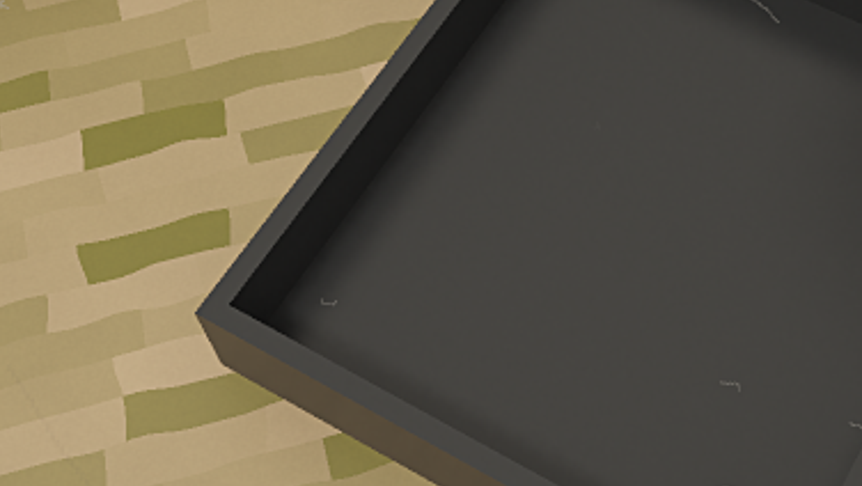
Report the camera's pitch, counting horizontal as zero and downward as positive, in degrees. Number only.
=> 61
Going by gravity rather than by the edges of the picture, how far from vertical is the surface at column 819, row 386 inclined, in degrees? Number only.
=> 90
